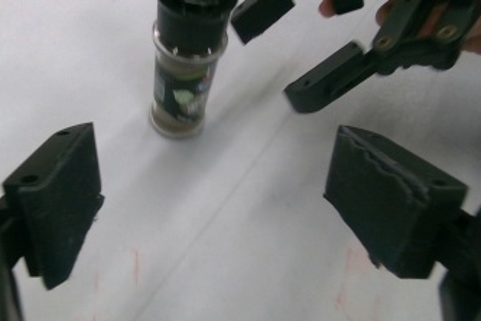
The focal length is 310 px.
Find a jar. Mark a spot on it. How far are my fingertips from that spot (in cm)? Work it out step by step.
Where the fingertips would meet: at (209, 160), depth ~ 10.8 cm
Jar: at (185, 80), depth ~ 18.0 cm
Ahead = object depth - fingertip depth = 18.0 - 10.8 = 7.2 cm
Right of the fingertips ~ -1.0 cm
Down from the fingertips ~ -4.9 cm
Total distance = sqrt(ahead**2 + right**2 + down**2) = sqrt(7.2**2 + (-1.0)**2 + (-4.9)**2) = 8.8 cm
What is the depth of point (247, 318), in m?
0.179
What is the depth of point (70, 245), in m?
0.085
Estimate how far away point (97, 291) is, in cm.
17.5
